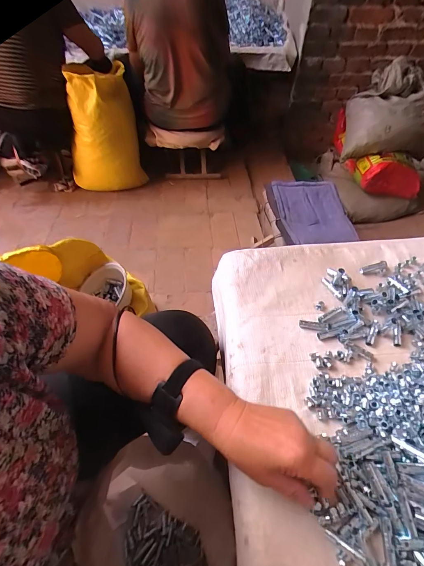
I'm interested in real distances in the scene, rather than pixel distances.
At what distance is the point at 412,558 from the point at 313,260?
418mm

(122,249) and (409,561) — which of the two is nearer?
(409,561)

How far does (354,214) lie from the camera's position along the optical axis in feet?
5.791

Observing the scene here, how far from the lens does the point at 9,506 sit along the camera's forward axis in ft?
0.901

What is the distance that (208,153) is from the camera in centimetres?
149.1

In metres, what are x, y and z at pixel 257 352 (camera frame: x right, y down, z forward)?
(0.068, 0.104, 0.457)

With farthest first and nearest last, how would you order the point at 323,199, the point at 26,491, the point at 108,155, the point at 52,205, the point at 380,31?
the point at 380,31
the point at 52,205
the point at 108,155
the point at 323,199
the point at 26,491

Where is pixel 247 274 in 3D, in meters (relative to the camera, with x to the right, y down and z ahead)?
(0.065, -0.016, 0.550)

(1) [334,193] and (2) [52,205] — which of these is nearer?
(1) [334,193]

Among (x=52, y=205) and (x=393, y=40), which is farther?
(x=393, y=40)

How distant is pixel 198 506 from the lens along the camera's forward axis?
60.0 centimetres

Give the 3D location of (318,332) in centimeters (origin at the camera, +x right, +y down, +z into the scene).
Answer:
(16.8, 7.8, 48.1)

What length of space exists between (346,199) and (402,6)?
109.0 cm

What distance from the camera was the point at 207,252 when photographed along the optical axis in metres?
1.277

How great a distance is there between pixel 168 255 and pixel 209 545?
963 mm

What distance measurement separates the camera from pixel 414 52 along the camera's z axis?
5.809 feet

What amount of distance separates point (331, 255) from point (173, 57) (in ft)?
3.149

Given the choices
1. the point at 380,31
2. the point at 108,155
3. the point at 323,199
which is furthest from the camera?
the point at 380,31

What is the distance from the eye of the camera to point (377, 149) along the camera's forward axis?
1.711 meters

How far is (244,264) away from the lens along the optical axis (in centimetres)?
56.0

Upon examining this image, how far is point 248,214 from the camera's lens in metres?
1.508

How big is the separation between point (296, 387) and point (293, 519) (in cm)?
15.1

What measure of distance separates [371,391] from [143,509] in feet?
2.087
